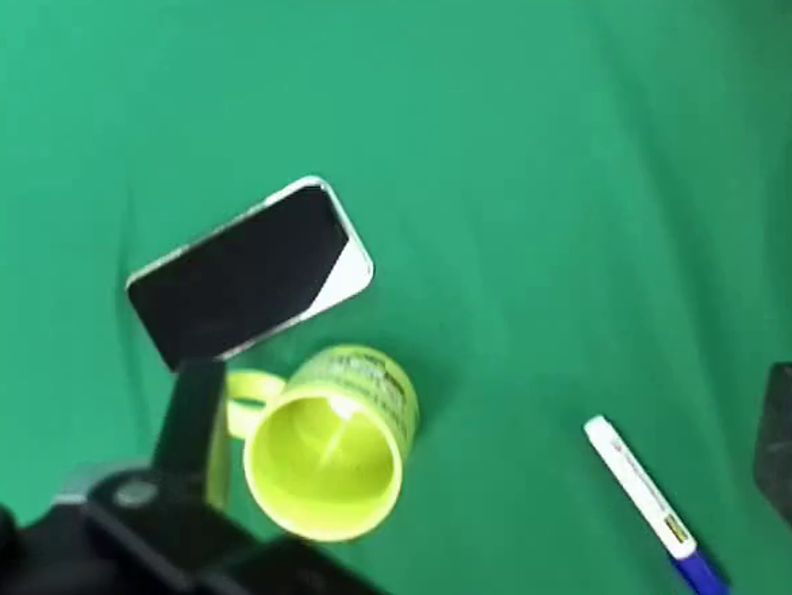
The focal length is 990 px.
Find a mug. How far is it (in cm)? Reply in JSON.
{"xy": [325, 422], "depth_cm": 61.3}
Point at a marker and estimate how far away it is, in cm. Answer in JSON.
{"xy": [661, 517], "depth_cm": 57.6}
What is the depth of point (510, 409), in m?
0.596
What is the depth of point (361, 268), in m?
0.596
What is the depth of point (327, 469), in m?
0.603
